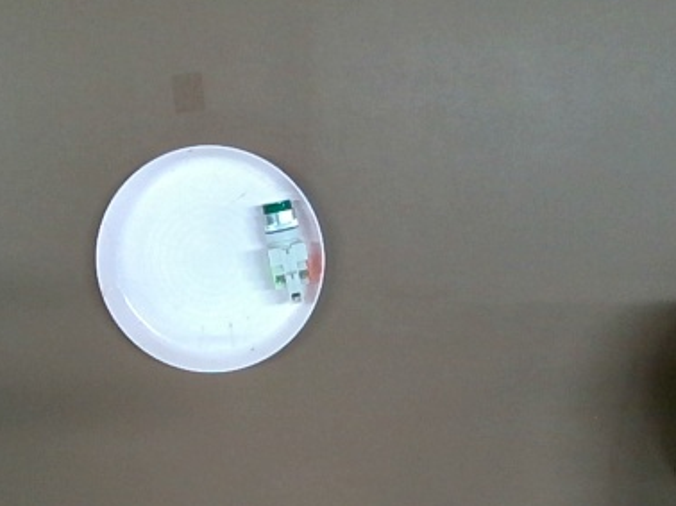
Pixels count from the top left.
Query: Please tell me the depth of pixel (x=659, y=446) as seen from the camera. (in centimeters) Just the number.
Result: 64.9
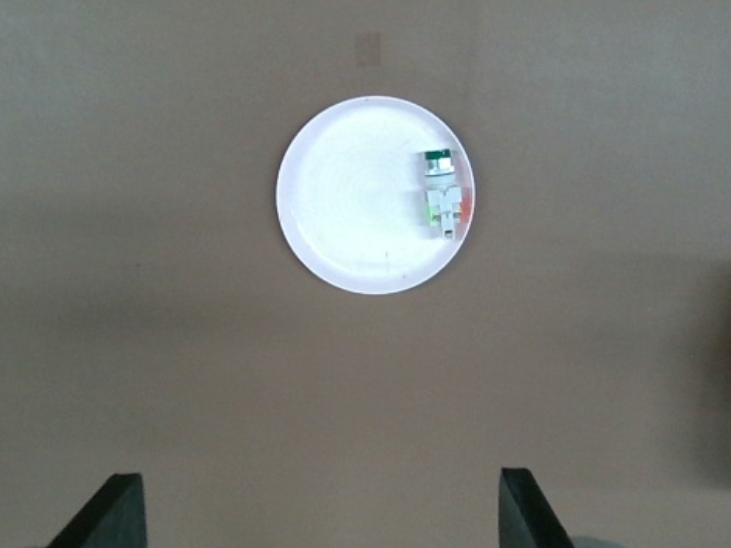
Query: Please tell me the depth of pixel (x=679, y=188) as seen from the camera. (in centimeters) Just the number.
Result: 57.8
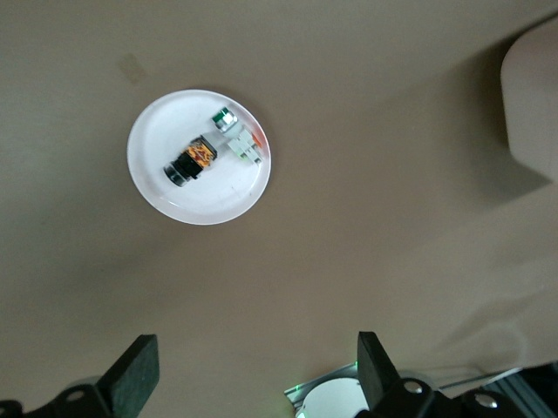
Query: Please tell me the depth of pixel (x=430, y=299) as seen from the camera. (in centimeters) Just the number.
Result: 63.3
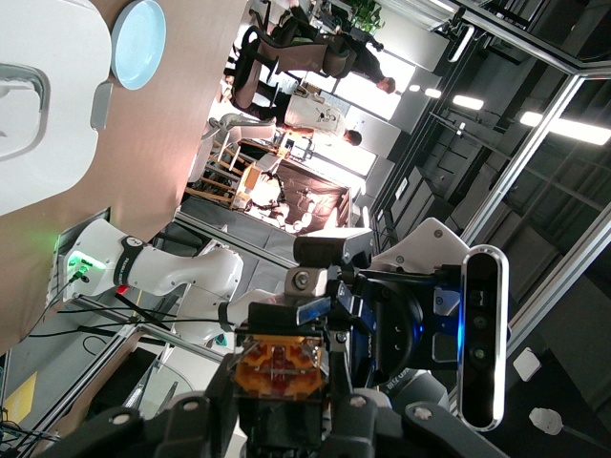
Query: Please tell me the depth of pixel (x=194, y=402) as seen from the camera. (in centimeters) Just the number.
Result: 11.7
